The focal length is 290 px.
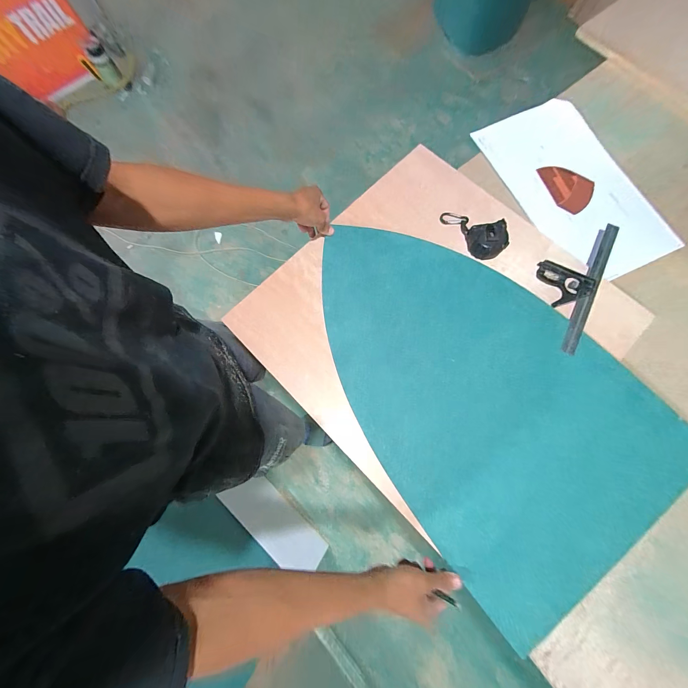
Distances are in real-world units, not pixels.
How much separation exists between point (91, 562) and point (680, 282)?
96.1 cm

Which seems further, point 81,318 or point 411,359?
point 411,359

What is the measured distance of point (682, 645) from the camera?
43.8 centimetres

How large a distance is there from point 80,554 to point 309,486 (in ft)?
3.809

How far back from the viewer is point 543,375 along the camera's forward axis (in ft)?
1.710

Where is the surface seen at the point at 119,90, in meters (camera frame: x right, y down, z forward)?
(-1.424, -1.609, 1.837)

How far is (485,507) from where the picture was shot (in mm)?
476

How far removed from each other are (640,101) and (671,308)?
485mm

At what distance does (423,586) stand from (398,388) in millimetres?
297

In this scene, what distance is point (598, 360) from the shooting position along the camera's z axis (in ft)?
1.730

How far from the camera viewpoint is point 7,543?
6.08 inches

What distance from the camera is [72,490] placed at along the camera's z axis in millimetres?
193

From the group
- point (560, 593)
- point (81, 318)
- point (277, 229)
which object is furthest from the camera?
point (277, 229)

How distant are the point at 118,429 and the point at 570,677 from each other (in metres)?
0.714

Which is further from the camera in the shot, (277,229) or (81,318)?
(277,229)

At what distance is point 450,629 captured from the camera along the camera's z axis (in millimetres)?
1159

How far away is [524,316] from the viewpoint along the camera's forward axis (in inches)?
21.55

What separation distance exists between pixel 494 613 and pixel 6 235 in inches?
27.90

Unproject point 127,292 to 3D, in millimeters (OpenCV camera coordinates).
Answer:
(-224, -53, 299)

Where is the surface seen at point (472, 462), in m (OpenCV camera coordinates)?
(0.221, 0.204, 0.497)

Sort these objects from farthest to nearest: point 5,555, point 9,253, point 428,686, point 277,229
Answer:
point 277,229 > point 428,686 > point 9,253 > point 5,555

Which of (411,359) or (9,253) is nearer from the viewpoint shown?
(9,253)

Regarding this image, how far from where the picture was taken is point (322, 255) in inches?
23.79
